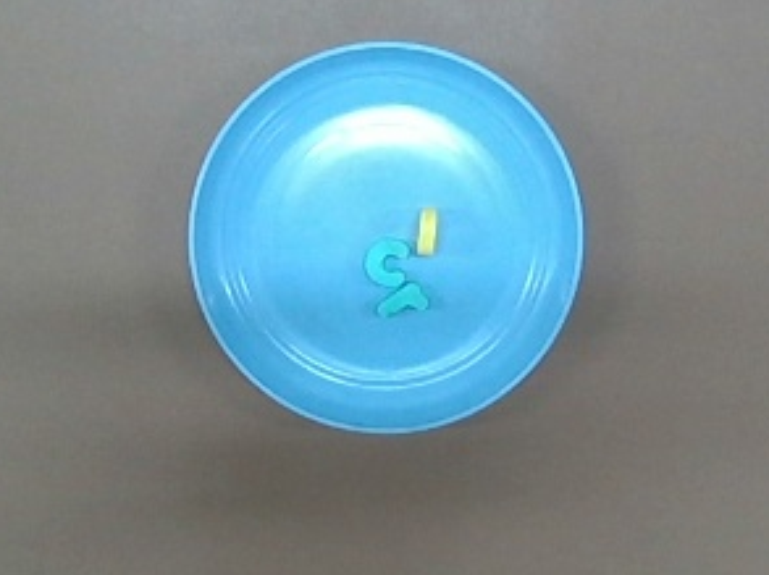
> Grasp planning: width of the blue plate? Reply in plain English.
To fit around the blue plate, the fingers should spread 7.7 inches.
